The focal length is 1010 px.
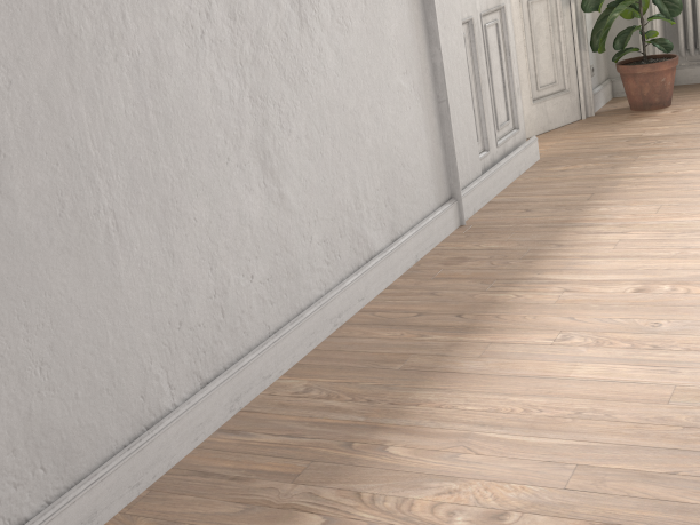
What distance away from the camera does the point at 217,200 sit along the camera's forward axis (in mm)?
3164

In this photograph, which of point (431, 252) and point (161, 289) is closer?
point (161, 289)

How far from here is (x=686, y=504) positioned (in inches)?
91.9

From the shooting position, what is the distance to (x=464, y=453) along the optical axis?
272cm

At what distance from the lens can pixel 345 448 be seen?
286cm

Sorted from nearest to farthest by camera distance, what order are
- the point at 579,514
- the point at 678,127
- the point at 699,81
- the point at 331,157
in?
the point at 579,514
the point at 331,157
the point at 678,127
the point at 699,81

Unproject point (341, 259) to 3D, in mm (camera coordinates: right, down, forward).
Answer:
(-33, -13, 3855)

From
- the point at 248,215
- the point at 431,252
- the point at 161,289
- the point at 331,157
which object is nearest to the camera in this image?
the point at 161,289

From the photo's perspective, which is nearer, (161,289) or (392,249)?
(161,289)

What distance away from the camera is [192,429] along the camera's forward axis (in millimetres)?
3006

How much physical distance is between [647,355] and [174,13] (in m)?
1.76

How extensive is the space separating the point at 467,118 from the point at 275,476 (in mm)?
2648

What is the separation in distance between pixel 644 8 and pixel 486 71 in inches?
82.7

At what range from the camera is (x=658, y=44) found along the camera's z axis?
6.46m

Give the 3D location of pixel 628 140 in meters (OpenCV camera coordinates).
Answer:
(1.61, -0.71, 5.91)

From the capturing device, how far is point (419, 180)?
4467mm

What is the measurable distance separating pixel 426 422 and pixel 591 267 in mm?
1325

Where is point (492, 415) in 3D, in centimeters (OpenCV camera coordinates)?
(41, 44, 290)

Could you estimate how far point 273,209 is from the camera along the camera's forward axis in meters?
3.44

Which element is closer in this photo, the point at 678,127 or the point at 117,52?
the point at 117,52

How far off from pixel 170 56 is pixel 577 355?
1.55 meters

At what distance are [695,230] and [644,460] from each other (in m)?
1.87

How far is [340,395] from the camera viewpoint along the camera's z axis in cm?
321
